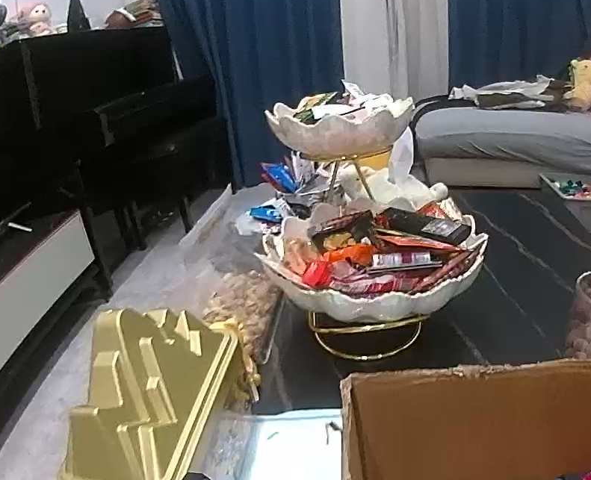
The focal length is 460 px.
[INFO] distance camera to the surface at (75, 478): 29.9 centimeters
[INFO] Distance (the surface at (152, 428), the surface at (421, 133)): 186.1 centimeters
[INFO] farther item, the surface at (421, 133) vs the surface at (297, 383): the surface at (421, 133)
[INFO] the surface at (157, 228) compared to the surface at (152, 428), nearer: the surface at (152, 428)
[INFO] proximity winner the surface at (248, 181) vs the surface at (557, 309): the surface at (557, 309)
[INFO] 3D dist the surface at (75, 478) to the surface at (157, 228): 217.8 centimeters
